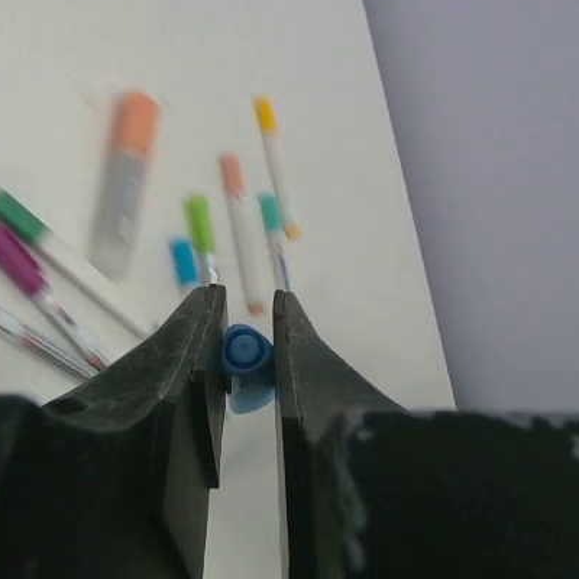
* **grip width for the orange-capped highlighter at pixel [138, 116]:** 2.2 centimeters.
* **the green pen at pixel [196, 206] depth estimate:** 38.8 centimeters.
* **point-to-point distance the green pen at pixel [196, 206]–the orange-capped highlighter at pixel [138, 116]:** 7.4 centimeters.
